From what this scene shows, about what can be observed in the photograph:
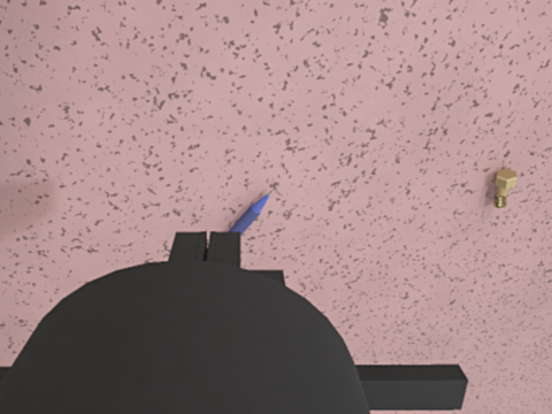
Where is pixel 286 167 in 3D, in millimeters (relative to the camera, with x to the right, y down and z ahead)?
(6, -24, 283)

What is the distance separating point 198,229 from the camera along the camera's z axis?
29.5cm

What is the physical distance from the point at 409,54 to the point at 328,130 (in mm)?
58

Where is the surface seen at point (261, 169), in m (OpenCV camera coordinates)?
(-0.009, -0.022, 0.279)

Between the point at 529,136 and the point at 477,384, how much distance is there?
330mm

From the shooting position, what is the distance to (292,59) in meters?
0.242

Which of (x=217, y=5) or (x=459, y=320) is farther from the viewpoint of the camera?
(x=459, y=320)

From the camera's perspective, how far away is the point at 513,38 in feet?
0.882

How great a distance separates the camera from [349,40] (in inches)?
9.59

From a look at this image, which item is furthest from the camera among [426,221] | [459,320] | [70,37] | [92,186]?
[459,320]

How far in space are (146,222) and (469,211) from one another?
227 millimetres

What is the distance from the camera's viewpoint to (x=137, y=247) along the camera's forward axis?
11.48 inches

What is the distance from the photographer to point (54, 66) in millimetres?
213

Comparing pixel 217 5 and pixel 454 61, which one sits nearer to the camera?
pixel 217 5

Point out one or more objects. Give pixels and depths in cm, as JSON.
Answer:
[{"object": "bolt", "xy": [503, 185], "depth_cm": 32.6}]

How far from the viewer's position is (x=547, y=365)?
549 mm

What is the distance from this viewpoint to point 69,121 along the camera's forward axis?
0.756 feet

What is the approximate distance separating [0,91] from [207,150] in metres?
0.103
